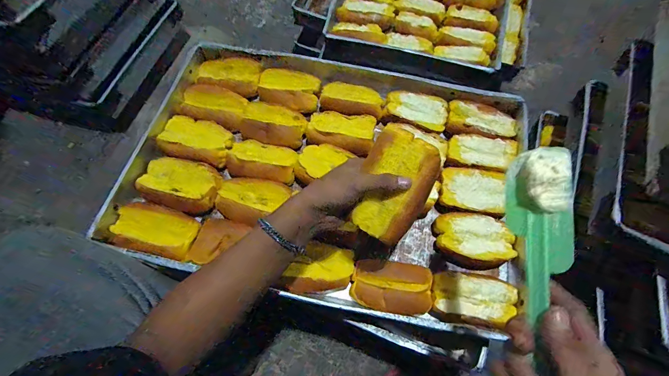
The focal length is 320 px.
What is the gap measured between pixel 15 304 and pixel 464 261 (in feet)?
1.794

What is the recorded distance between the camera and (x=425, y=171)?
1.065ft

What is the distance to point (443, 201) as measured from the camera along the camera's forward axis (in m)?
0.499

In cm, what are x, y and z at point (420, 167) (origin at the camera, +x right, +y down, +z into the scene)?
(8.9, -2.1, 32.2)

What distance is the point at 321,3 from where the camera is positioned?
94.9cm

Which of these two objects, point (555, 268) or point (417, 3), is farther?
point (417, 3)

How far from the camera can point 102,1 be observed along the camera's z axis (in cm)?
73.5

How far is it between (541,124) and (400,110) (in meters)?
0.460

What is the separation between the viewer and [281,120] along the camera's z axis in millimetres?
555

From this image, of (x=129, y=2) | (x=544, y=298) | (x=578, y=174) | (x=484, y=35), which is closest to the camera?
(x=544, y=298)

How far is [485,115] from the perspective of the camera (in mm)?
557

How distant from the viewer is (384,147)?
0.329m

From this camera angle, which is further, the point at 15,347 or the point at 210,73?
the point at 210,73

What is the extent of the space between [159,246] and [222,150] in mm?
185

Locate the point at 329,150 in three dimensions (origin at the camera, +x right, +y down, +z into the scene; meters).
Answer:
(-0.007, -0.062, 0.526)

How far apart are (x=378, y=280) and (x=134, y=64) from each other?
0.901m

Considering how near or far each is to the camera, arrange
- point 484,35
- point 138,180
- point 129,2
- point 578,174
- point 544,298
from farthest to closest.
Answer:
point 129,2 > point 484,35 > point 578,174 > point 138,180 > point 544,298

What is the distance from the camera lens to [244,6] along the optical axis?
1116 mm

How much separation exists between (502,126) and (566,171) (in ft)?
1.181

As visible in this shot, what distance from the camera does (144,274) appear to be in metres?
0.425

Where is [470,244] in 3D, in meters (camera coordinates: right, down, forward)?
(0.208, 0.087, 0.477)

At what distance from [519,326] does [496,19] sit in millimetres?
782

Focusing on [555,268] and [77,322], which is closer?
[555,268]
